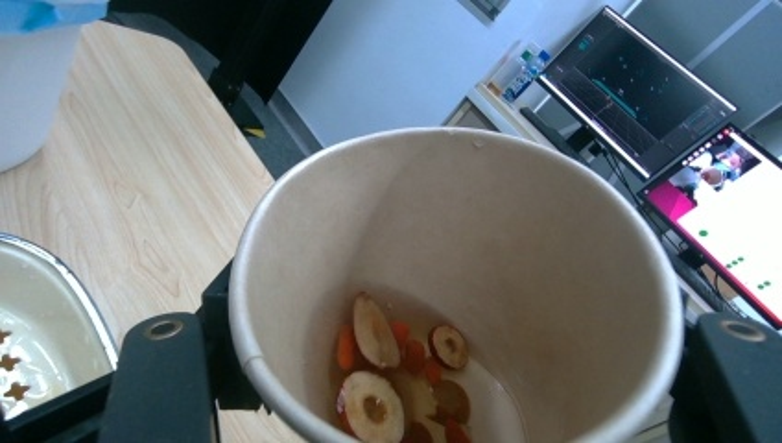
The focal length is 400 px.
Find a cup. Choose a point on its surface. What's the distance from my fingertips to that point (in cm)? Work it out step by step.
Where the fingertips would meet: at (421, 244), depth ≈ 11.2 cm
Cup: at (447, 218), depth ≈ 12.3 cm
Forward = object depth − fingertip depth = 12.3 − 11.2 = 1.1 cm
Right of the fingertips ≈ 0.9 cm
Down from the fingertips ≈ -0.7 cm
Straight-line distance = √(forward² + right² + down²) = √(1.1² + 0.9² + (-0.7)²) = 1.6 cm
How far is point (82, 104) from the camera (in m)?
0.406
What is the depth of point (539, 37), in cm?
137.6
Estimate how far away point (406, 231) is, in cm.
12.6
